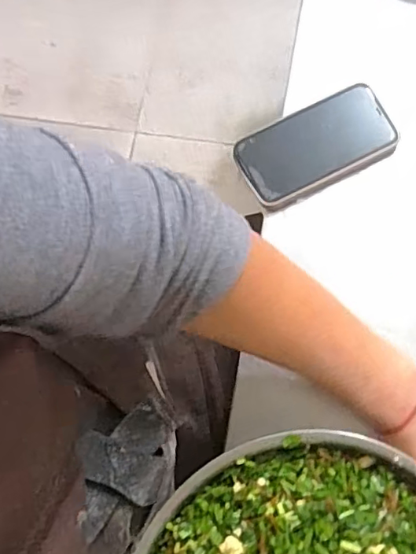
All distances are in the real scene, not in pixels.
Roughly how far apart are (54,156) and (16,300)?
64 millimetres

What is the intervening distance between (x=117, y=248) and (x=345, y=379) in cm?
19.4

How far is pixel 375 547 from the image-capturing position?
327 millimetres

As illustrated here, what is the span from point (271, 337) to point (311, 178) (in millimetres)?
199

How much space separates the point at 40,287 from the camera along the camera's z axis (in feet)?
0.793

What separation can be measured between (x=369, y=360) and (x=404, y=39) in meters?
0.362

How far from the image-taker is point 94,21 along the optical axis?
164.2 centimetres

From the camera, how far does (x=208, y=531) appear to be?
365mm

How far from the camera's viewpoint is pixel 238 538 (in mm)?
357

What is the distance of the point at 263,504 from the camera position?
0.358 metres

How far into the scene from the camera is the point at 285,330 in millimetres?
352

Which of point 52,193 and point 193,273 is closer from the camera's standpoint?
point 52,193

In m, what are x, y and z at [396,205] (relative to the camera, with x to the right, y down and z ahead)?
(0.181, -0.068, 0.481)

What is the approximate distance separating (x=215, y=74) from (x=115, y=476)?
128.1 cm

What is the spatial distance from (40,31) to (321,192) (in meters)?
1.421

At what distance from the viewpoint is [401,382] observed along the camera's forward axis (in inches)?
14.67

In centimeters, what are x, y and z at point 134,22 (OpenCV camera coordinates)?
(-19.5, -73.7, 162.7)

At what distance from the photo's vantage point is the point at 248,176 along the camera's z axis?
50.2 cm

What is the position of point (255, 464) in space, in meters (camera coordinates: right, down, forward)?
(0.036, 0.134, 0.378)
